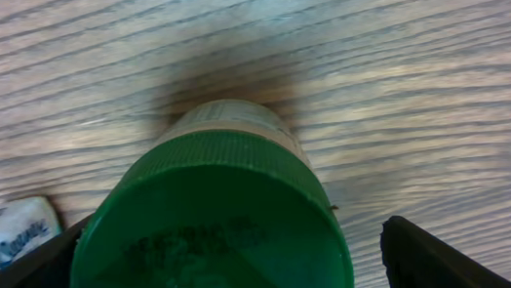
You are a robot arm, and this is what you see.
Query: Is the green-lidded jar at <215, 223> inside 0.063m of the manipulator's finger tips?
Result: yes
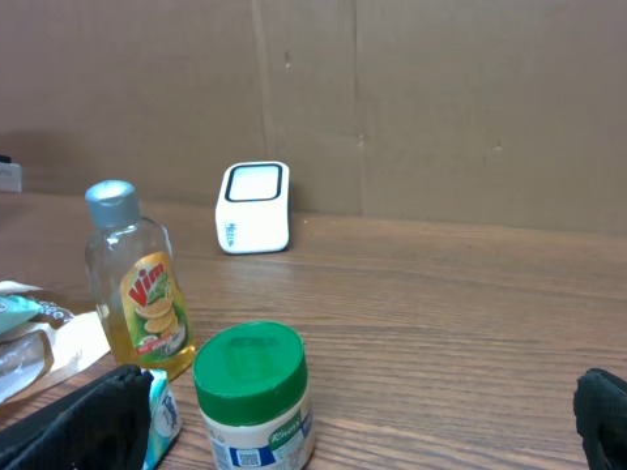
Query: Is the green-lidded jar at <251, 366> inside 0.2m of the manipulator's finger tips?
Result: yes
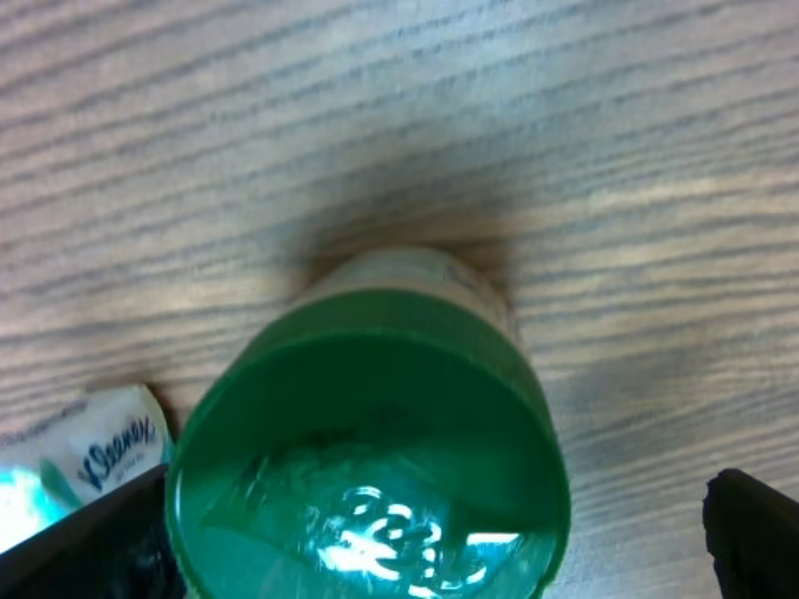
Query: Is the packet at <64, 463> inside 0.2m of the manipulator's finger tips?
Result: yes
